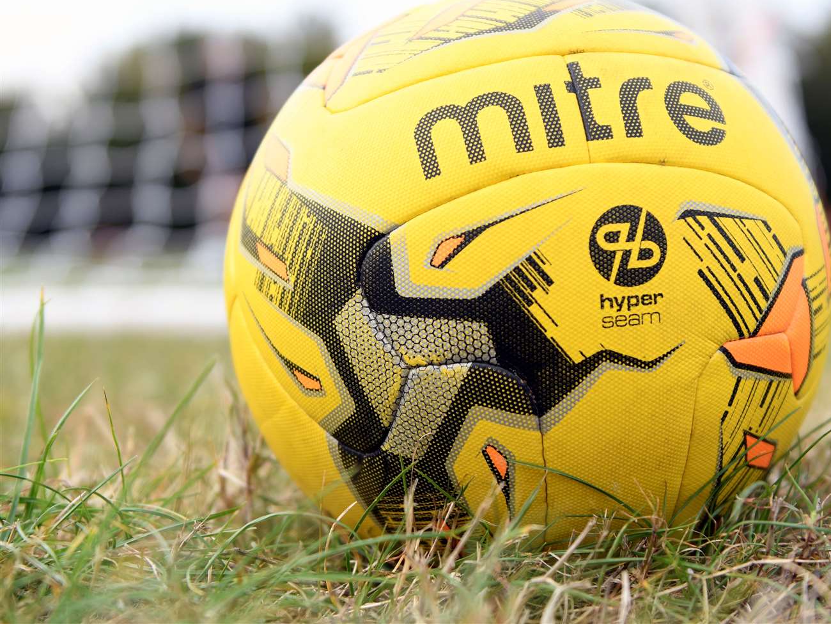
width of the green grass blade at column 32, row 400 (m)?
Approximately 0.003 m.
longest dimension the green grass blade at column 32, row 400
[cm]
Maybe 9.0 cm.
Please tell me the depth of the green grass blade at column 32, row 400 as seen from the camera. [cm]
It's 49.1 cm away.
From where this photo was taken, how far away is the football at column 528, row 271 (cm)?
Depth: 46.2 cm.
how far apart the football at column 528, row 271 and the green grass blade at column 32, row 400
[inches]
Around 7.5 in, point to point.
